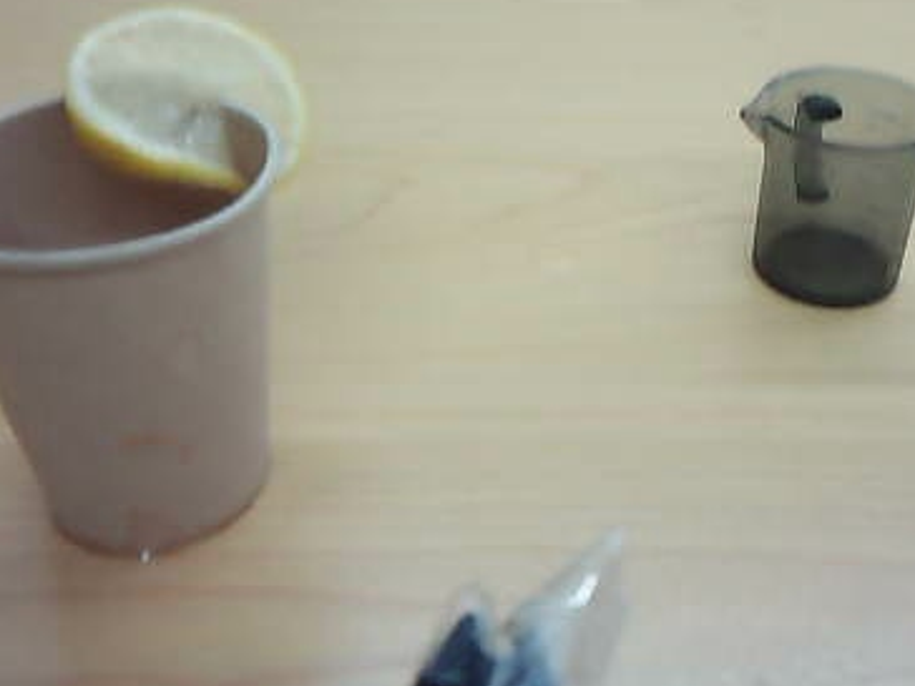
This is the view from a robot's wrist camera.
Relative to the paper cup, is steering to the left a move away from or toward it?

toward

Should the gripper head right in the camera's view if it wants to get sideways closer to the paper cup?

no

